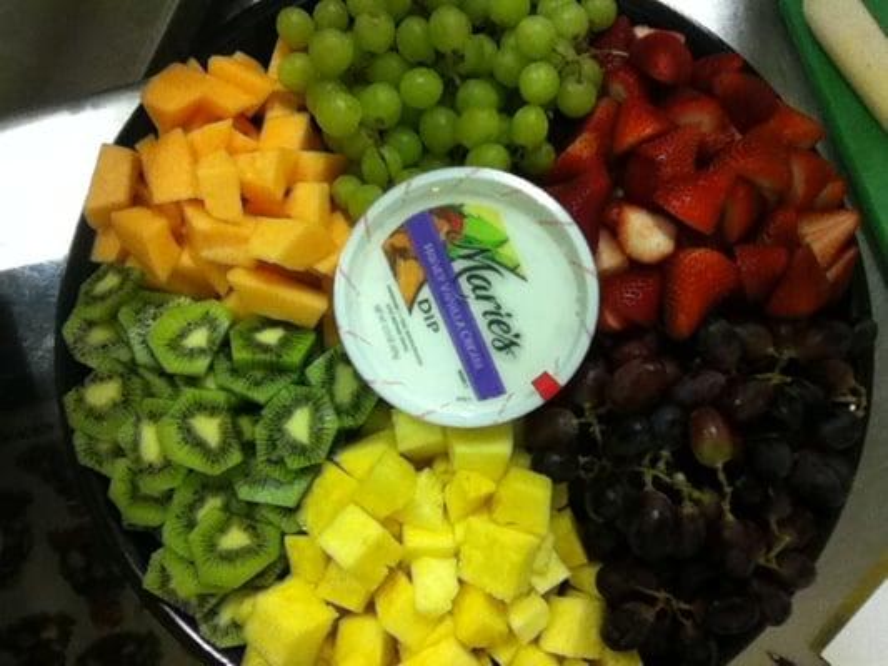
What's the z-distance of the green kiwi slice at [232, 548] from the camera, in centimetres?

Its depth is about 82.0cm.

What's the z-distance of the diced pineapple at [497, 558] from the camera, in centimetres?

Its depth is about 79.2cm.

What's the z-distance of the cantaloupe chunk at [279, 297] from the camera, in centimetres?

Its depth is about 81.7cm.

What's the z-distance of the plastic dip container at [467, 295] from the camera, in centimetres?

Its depth is about 81.7cm.

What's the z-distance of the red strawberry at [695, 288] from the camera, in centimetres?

Its depth is about 79.7cm.

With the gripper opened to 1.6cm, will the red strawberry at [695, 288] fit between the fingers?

No

